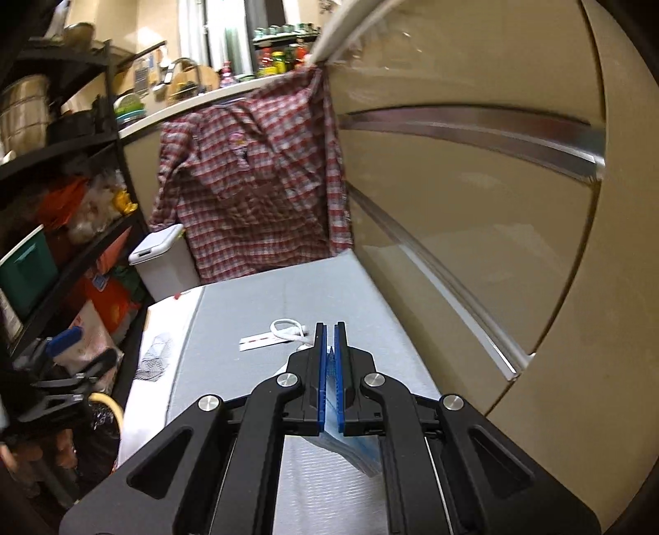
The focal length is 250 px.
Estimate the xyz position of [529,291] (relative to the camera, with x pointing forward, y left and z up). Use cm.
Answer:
(14.5, -14.9, -1.6)

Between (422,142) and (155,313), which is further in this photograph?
(155,313)

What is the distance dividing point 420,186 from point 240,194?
80.5 cm

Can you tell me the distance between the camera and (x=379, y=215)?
1.473ft

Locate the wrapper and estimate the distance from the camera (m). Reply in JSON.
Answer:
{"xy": [259, 342], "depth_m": 0.404}

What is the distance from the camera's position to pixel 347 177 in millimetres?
615

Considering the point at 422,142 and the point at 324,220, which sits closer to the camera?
the point at 422,142

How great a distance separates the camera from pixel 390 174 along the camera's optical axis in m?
0.36

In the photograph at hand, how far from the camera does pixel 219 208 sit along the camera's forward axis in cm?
97.4

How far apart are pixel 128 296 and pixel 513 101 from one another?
118.5 centimetres

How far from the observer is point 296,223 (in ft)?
3.07

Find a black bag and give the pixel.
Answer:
(103, 416)

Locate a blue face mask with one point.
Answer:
(354, 451)

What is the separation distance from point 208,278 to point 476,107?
1.13 m

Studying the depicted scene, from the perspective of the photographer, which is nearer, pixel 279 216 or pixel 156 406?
pixel 156 406

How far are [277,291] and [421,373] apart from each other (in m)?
0.32

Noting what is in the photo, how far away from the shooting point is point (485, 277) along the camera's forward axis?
199 mm

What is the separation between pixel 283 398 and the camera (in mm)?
73

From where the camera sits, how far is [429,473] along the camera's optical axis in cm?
4.1

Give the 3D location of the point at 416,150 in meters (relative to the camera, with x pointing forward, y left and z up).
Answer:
(0.265, -0.104, 0.142)
